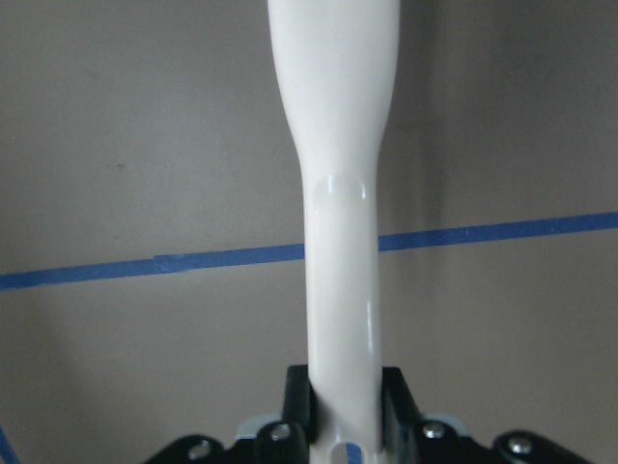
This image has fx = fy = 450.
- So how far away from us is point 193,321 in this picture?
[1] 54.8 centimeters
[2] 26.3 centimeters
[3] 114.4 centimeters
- 2
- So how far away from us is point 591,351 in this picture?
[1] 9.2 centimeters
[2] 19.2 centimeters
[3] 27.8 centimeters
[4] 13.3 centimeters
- 3
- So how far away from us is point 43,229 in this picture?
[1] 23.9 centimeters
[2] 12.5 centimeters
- 1
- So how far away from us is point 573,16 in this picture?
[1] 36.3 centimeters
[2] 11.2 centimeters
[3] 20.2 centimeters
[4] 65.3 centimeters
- 3
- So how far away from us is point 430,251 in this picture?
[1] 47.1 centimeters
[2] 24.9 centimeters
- 2
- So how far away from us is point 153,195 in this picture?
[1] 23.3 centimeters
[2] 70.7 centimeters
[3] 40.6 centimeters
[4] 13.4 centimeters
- 1
